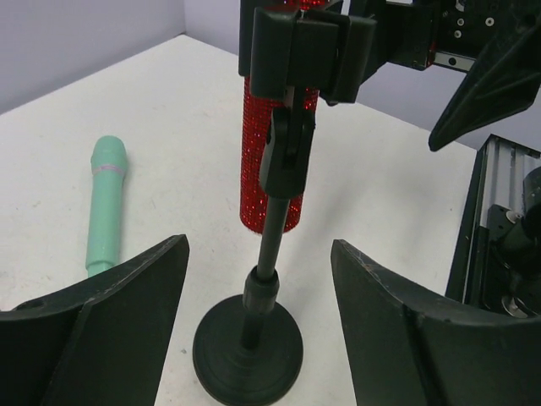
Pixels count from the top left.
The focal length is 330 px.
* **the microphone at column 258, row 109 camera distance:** 16.5 cm
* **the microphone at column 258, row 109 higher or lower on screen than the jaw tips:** higher
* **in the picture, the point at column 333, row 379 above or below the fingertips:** below
